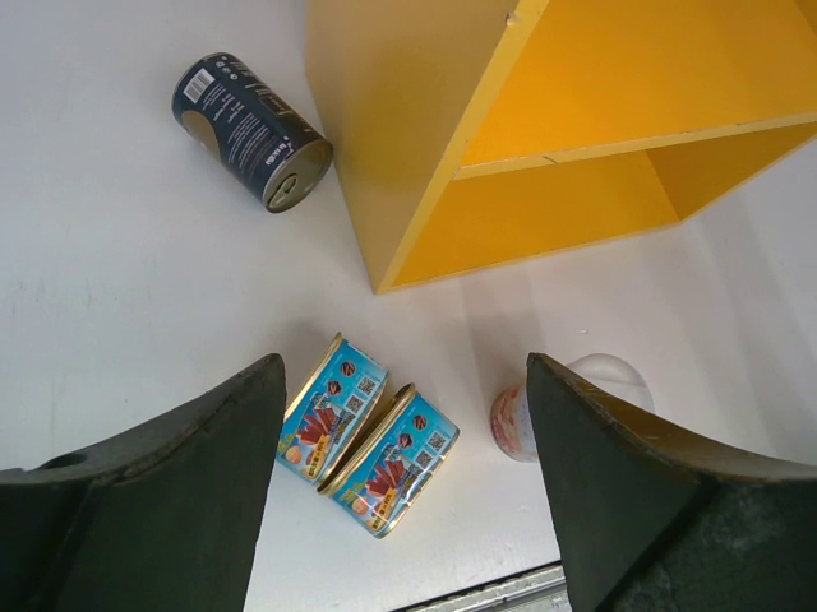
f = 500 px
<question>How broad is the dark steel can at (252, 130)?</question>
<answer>roughly 6.6 centimeters</answer>
